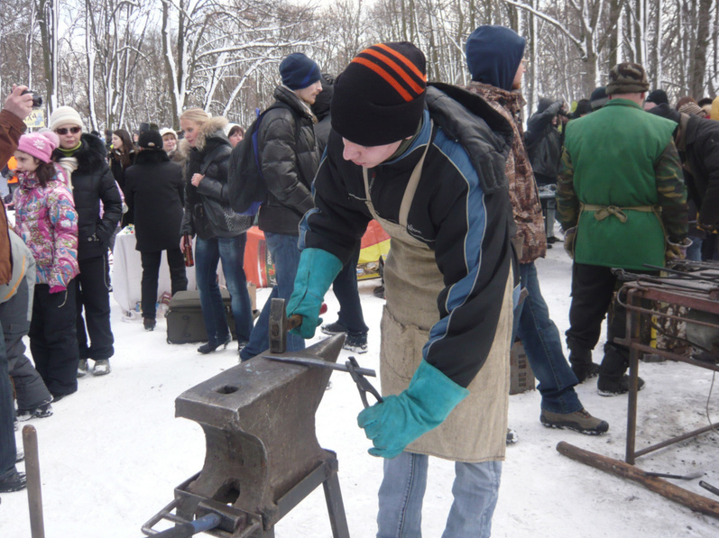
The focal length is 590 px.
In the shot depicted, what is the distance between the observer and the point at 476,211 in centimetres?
158

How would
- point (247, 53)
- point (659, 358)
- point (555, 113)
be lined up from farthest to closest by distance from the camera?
point (247, 53)
point (555, 113)
point (659, 358)

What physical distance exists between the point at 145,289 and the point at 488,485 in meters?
4.51

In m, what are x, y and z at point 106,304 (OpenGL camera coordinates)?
(-1.93, -0.27, -4.44)

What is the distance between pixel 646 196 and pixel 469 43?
57.3 inches

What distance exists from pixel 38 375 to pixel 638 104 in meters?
4.16

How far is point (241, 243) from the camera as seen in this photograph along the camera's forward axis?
4.69 m

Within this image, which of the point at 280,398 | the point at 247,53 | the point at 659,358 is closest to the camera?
the point at 280,398

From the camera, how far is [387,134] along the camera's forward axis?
1.57m

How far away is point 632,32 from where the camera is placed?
12.5m

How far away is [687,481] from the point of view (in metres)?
2.86

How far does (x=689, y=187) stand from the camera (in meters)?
4.33

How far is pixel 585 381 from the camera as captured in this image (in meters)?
4.06

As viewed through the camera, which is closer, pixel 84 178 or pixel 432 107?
pixel 432 107

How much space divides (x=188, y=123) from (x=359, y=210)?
10.2ft

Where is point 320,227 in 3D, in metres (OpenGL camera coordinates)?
(-0.13, 0.14, -2.03)

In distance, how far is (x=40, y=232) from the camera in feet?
12.6

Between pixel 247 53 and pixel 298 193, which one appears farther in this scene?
pixel 247 53

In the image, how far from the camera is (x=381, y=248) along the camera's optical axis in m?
6.75

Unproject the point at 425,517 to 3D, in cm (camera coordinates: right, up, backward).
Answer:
(29, -110, -265)

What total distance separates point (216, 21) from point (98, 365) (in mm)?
12231

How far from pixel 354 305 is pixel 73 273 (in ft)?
6.69

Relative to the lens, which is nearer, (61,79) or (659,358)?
(659,358)
